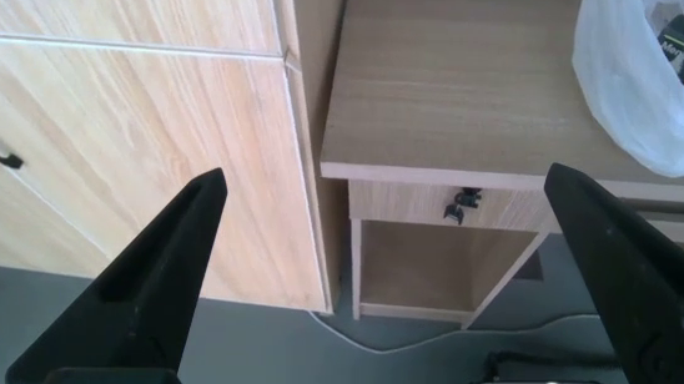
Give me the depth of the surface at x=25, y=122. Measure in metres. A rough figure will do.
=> 0.49
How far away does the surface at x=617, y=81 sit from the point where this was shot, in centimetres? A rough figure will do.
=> 41
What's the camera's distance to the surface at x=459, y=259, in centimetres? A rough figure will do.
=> 98
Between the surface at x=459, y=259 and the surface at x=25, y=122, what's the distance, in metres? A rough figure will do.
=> 0.85
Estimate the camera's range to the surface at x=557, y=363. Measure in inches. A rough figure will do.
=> 38
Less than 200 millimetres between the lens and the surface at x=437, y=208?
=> no
